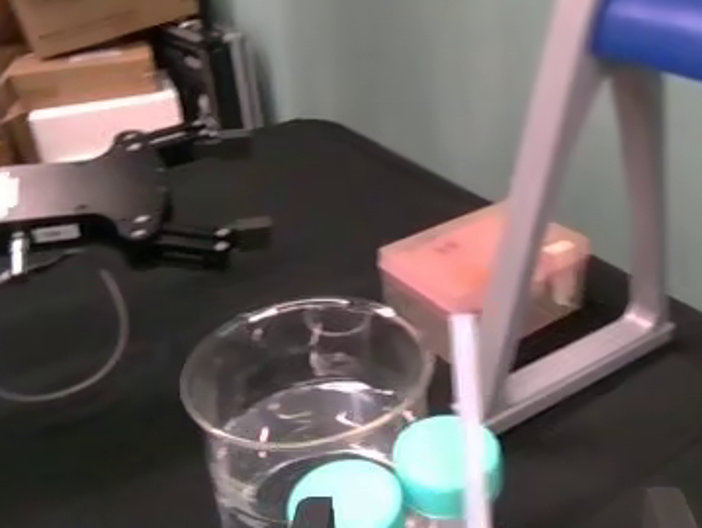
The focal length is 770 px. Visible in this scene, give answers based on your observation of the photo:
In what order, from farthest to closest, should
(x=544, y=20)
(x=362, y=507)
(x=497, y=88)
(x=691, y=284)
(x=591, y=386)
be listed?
(x=497, y=88) > (x=544, y=20) > (x=691, y=284) > (x=591, y=386) > (x=362, y=507)

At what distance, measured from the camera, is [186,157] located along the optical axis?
480 millimetres

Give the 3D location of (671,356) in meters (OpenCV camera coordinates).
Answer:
(0.202, 0.059, 0.466)

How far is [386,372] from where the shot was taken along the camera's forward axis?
34.0cm

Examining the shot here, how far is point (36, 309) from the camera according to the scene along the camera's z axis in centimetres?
58.4

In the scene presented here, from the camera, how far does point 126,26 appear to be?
1820mm

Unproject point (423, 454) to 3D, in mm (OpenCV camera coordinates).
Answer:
(23, 61, 246)

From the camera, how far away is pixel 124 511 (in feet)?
1.338

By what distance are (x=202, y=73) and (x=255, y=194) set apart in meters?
1.096

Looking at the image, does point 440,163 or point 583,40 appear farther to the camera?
point 440,163

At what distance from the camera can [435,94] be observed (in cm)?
119.6

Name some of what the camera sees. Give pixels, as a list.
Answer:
- rod (478, 495)

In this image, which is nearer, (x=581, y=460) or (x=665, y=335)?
(x=581, y=460)

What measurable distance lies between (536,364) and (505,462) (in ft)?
0.219

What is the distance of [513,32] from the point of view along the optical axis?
0.985 meters

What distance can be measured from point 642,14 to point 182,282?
0.401 metres

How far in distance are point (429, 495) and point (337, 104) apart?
1.332 m

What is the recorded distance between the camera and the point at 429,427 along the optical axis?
25.6 centimetres
